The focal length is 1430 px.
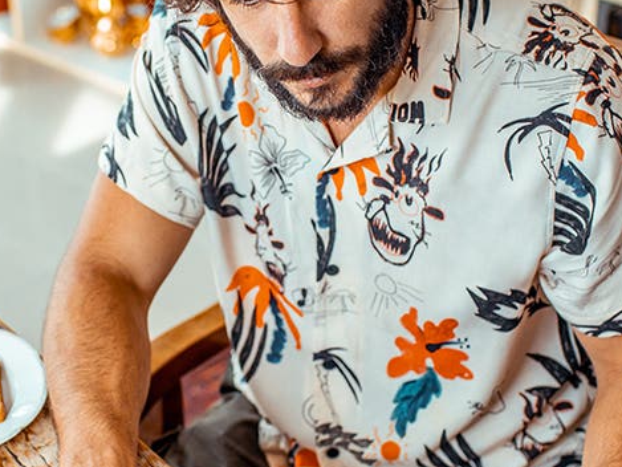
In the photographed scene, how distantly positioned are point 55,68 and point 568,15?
2546mm

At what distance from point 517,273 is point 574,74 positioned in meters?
0.21

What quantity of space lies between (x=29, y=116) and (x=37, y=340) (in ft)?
3.26

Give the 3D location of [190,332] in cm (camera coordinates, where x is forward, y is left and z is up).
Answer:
(170, 14, -12)

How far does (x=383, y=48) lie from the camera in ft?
4.58

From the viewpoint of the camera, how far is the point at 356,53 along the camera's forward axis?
1.39 m

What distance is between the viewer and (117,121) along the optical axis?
165 centimetres

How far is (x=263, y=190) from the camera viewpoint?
157 cm

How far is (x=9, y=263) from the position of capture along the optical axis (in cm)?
305

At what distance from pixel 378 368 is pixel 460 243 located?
0.19 metres

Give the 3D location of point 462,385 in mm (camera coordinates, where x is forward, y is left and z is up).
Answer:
(1569, -166, -167)

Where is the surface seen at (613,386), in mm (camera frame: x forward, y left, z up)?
(1488, -313, -159)

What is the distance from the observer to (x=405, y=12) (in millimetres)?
1413

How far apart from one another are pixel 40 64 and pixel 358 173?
2515 millimetres

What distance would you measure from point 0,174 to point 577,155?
2.20 metres

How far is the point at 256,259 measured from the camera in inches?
64.1

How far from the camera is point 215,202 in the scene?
1.62m

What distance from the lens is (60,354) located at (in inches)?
59.1
